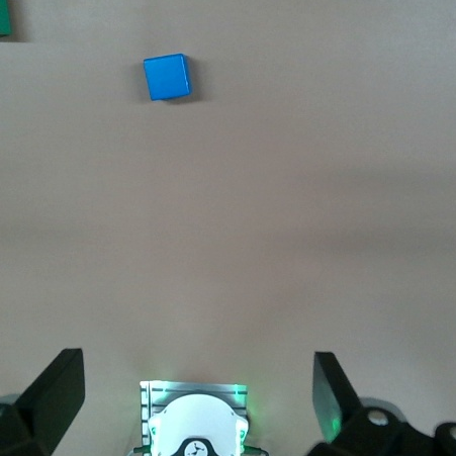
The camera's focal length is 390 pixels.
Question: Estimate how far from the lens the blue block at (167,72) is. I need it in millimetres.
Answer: 477 mm

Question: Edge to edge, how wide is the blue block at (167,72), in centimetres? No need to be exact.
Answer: 5 cm

